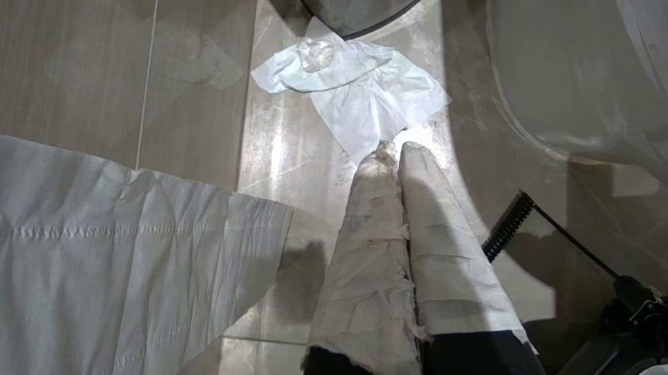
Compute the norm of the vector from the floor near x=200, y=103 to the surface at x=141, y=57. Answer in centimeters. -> 13 centimeters
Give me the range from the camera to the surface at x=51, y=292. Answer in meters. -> 0.14 meters
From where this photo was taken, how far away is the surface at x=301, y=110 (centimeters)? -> 66 centimeters
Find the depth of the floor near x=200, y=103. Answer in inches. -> 20 inches
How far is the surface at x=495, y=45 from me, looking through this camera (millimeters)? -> 638 millimeters
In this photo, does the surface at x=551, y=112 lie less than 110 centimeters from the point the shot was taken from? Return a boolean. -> true
